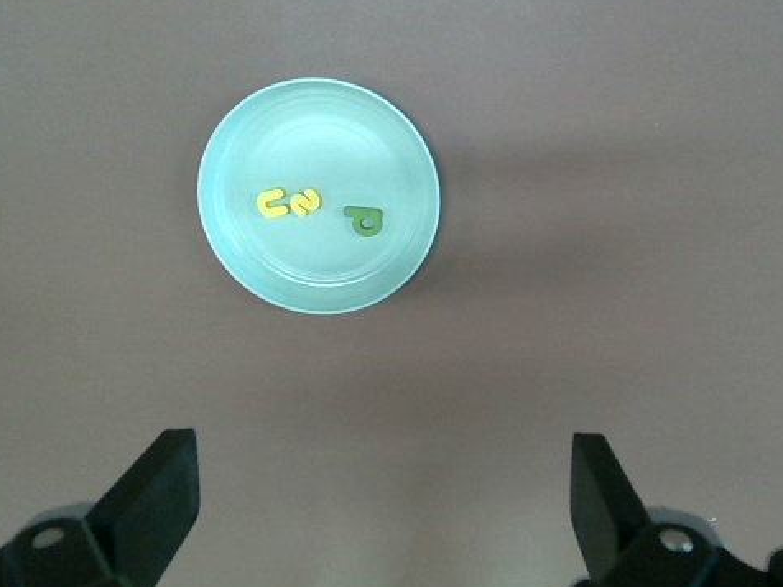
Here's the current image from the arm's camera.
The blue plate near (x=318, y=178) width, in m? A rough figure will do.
0.20 meters
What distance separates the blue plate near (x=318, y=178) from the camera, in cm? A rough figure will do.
54 centimeters
